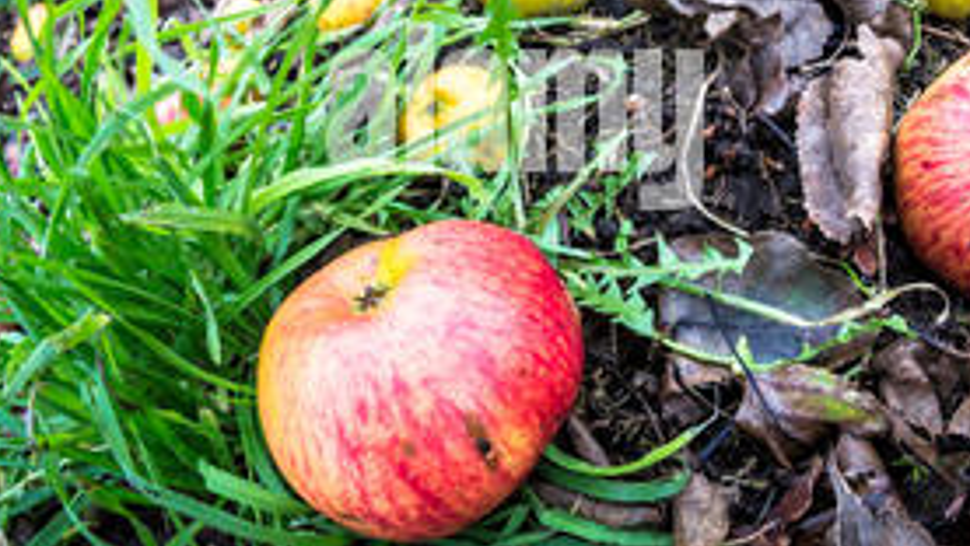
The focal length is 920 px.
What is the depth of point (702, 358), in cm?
26.6
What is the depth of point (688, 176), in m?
0.299
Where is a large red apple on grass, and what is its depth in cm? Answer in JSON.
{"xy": [418, 379], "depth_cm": 21.8}
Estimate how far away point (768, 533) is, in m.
0.241
